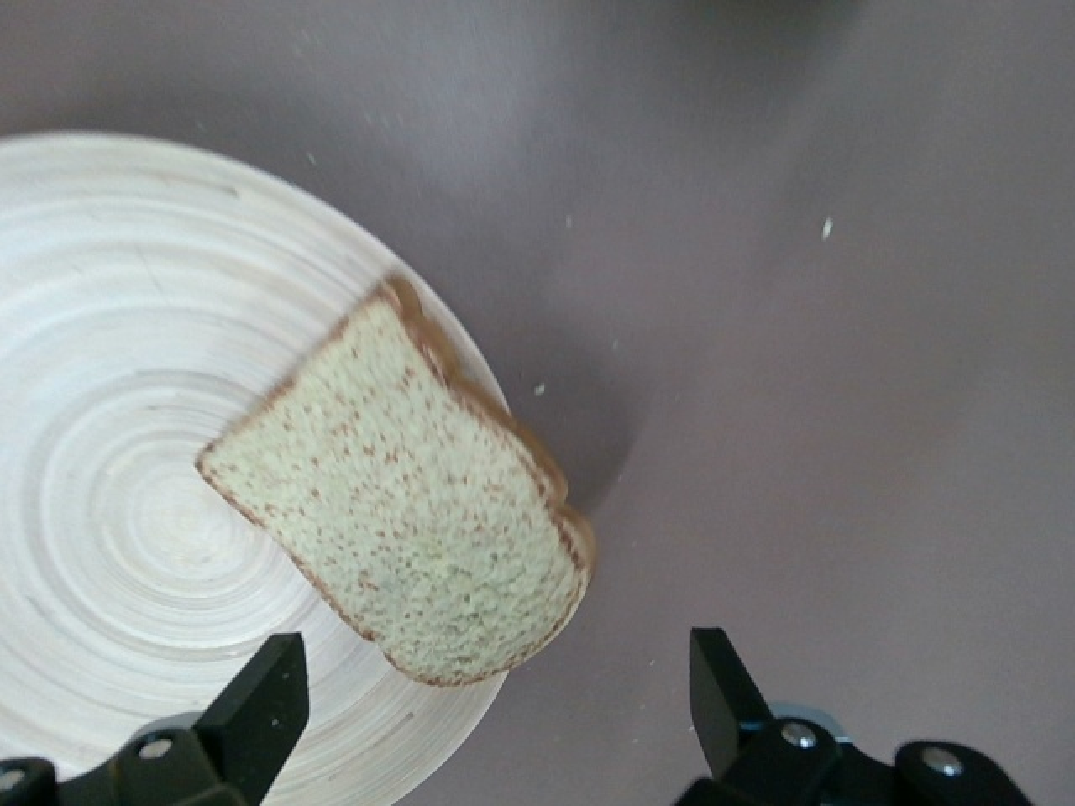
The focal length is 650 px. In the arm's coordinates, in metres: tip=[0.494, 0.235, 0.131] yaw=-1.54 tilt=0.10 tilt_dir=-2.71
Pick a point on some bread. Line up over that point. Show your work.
Bread: pixel (400, 487)
Spot straight below the gripper: (501, 534)
Offset right in the picture ≈ -0.037 m
Offset up in the picture ≈ 0.014 m
Picture right, in the arm's axes = (cos(yaw), sin(yaw)) = (cos(-1.54), sin(-1.54)) = (0.031, -1.000)
Picture up, in the arm's axes = (-sin(yaw), cos(yaw)) = (1.000, 0.031)
Move = offset right * picture right + offset up * picture up = -0.037 * (0.031, -1.000) + 0.014 * (1.000, 0.031) = (0.013, 0.037) m
Target = tip + move = (0.494, 0.235) + (0.013, 0.037) = (0.507, 0.272) m
Length of the move = sqrt(0.013^2 + 0.037^2) = 0.039 m
Already lined up (within 0.02 m)? 0.039 >= 0.02, so no
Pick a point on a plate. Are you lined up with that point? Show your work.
Plate: pixel (170, 276)
Spot straight below the gripper: (501, 534)
Offset right in the picture ≈ -0.123 m
Offset up in the picture ≈ 0.092 m
Picture right, in the arm's axes = (cos(yaw), sin(yaw)) = (cos(-1.54), sin(-1.54)) = (0.031, -1.000)
Picture up, in the arm's axes = (-sin(yaw), cos(yaw)) = (1.000, 0.031)
Move = offset right * picture right + offset up * picture up = -0.123 * (0.031, -1.000) + 0.092 * (1.000, 0.031) = (0.088, 0.126) m
Target = tip + move = (0.494, 0.235) + (0.088, 0.126) = (0.582, 0.361) m
Length of the move = sqrt(0.088^2 + 0.126^2) = 0.154 m
Lined up (within 0.02 m)? 0.154 >= 0.02, so no
